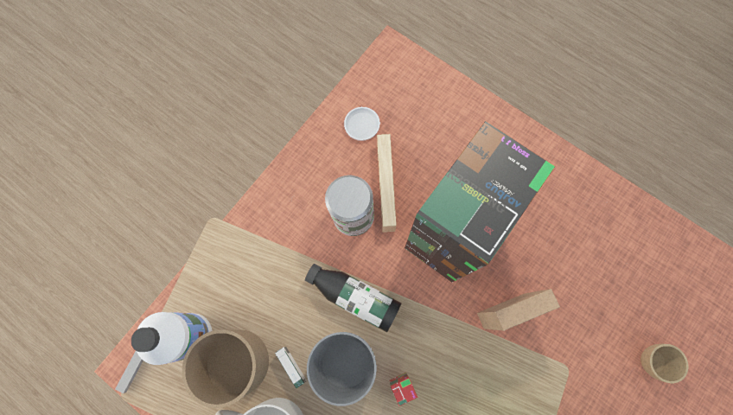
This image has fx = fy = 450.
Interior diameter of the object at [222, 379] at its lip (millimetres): 91
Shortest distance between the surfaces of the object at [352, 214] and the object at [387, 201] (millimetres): 12
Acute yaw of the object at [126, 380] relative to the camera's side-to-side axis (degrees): 66
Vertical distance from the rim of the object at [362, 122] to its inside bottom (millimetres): 11
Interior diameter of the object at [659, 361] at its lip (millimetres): 47
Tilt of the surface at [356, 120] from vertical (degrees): 89
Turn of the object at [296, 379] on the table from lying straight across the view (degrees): 56
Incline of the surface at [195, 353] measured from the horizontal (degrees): 88
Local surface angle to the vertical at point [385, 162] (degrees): 90
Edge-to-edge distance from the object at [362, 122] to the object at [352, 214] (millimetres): 95
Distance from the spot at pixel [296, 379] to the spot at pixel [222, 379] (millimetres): 116
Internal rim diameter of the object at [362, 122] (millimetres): 55
